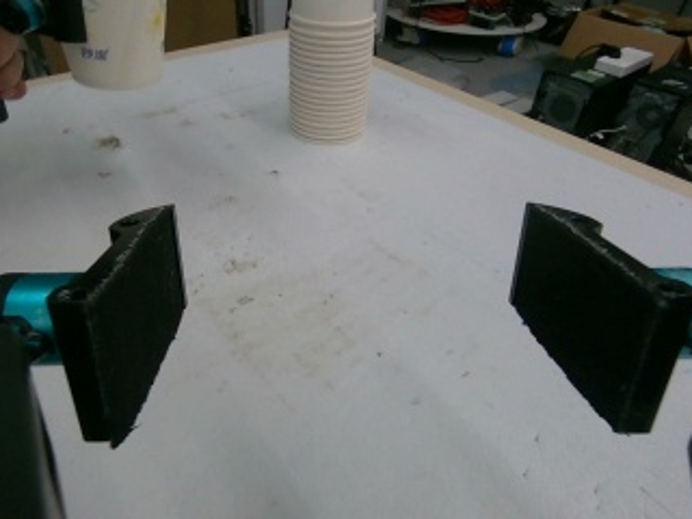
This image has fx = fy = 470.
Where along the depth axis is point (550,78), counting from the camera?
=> Around 58.7 inches.
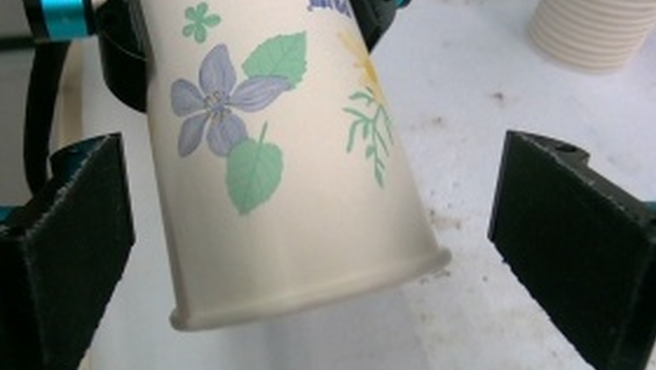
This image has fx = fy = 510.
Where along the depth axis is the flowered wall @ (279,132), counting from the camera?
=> Around 4.4 inches.
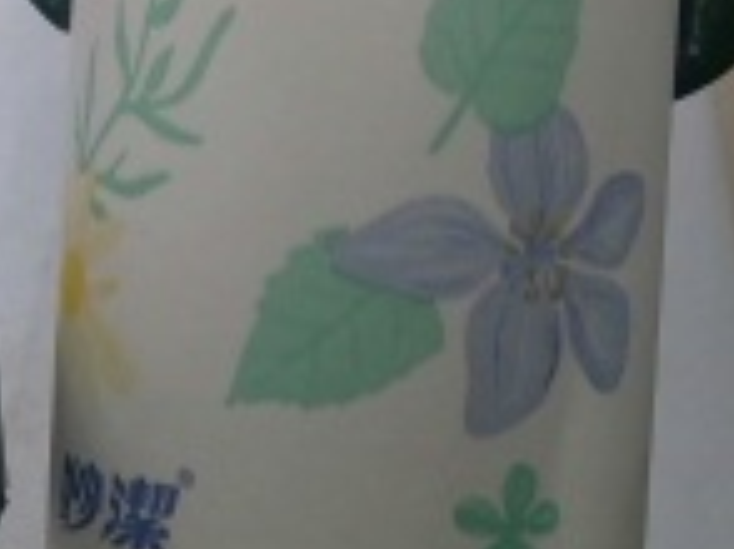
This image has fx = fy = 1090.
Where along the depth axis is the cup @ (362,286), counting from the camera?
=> Around 3.2 inches.
